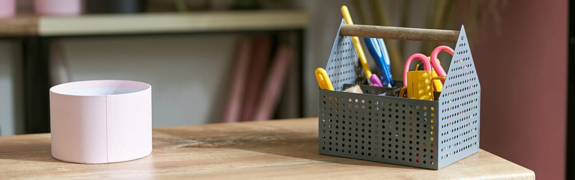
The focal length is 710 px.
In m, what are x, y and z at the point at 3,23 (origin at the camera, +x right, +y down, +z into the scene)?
(-0.89, -0.21, 2.21)

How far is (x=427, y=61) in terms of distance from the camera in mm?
988

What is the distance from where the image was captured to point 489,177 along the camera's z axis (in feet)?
2.93

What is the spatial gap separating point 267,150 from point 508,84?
1.25m

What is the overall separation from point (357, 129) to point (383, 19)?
1.16 metres

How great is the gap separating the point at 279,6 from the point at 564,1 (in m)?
1.19

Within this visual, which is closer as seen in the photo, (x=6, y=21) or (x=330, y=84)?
(x=330, y=84)

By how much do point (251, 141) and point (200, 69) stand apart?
1.77 metres

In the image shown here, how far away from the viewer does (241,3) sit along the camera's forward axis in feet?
8.41

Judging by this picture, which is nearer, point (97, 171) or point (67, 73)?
point (97, 171)

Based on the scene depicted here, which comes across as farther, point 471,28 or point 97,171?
point 471,28

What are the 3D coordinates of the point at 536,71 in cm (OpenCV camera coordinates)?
(68, -5, 193)

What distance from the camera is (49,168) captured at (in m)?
0.93

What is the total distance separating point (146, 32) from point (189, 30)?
0.48 ft

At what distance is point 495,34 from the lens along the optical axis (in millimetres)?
2119

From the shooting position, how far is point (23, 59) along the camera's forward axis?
239 centimetres

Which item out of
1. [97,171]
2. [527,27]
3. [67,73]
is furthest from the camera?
[67,73]

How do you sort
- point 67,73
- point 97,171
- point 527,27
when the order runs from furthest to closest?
point 67,73 > point 527,27 > point 97,171

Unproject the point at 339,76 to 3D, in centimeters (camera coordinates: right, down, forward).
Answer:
(8, -2, 108)

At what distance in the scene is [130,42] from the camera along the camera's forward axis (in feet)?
8.97

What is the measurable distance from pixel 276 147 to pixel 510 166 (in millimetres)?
333

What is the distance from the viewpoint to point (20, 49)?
259 cm

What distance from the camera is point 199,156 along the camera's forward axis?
3.26 ft
